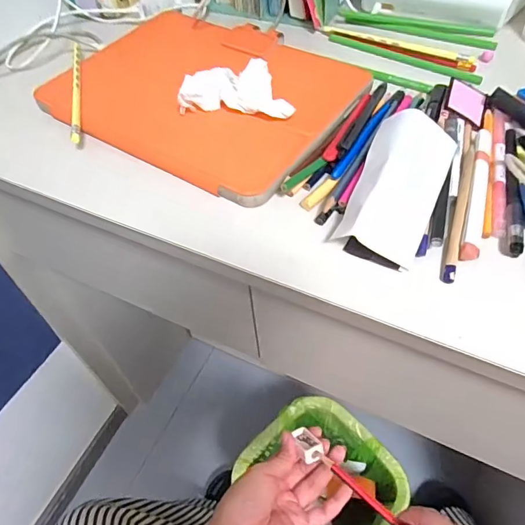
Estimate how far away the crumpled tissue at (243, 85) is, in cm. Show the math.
Opposite edges: (177, 101), (295, 108)
Real size ≈ 10.6 cm
Size in pixels = √((295 - 177)² + (108 - 101)²) = 118 px
Focal length ≈ 450 px
Distance = focal length × real size / size in pixels = 450 × 10.6 / 118 = 40.4 cm
